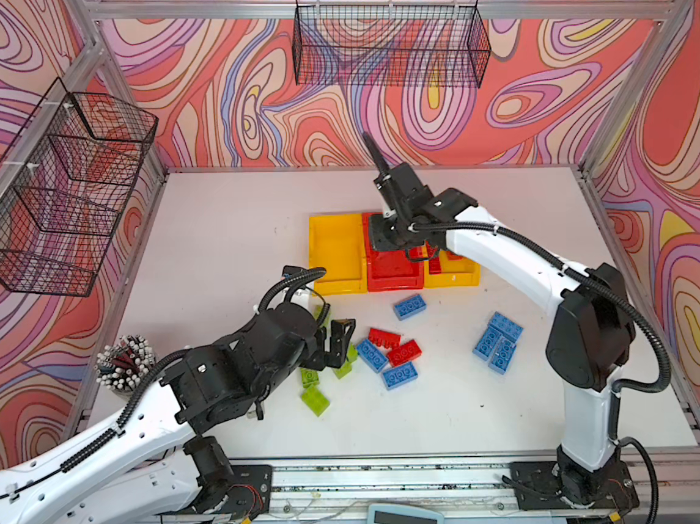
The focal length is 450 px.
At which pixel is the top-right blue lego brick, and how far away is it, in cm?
(501, 325), 92.6 cm
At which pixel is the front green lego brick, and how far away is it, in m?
(318, 403), 0.826 m
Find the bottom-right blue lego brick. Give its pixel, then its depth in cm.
(501, 358), 88.3 cm
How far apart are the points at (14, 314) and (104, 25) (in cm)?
61.1
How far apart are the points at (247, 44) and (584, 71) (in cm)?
79.6
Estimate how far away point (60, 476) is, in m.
0.424
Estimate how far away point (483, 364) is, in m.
0.884
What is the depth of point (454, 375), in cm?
86.9
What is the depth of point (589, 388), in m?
0.527
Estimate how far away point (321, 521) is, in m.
0.717
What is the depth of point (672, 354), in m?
0.958
